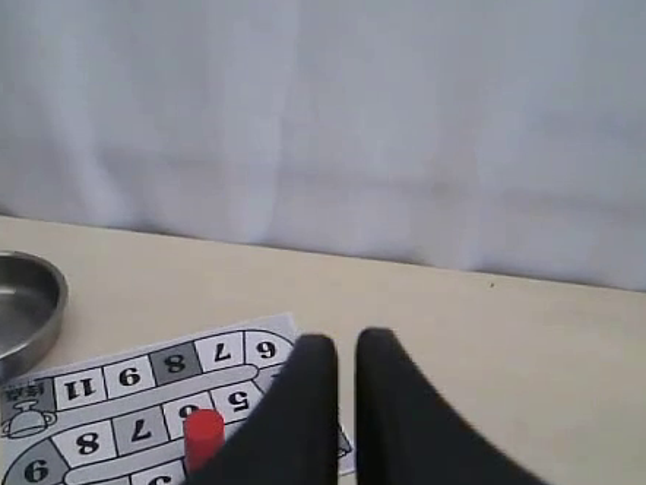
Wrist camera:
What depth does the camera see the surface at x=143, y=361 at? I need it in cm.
73.5cm
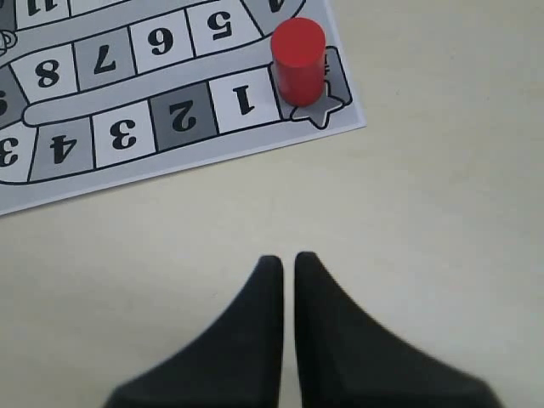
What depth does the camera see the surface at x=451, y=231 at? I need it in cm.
27.0cm
